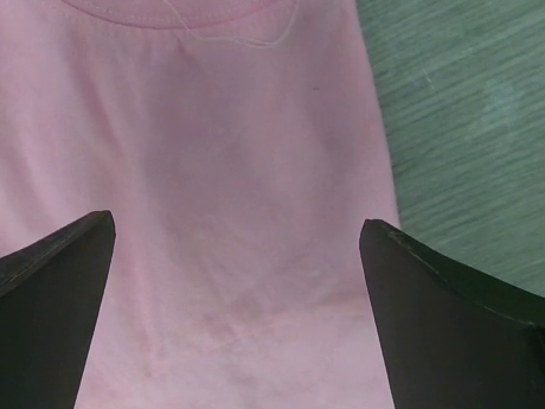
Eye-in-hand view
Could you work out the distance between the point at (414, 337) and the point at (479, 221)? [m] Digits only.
0.084
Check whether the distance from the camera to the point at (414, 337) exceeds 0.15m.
nope
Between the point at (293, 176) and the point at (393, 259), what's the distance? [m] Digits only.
0.061
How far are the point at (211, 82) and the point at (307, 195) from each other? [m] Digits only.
0.055
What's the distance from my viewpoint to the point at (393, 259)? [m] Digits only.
0.123
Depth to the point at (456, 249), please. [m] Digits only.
0.182
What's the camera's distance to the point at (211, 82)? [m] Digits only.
0.162
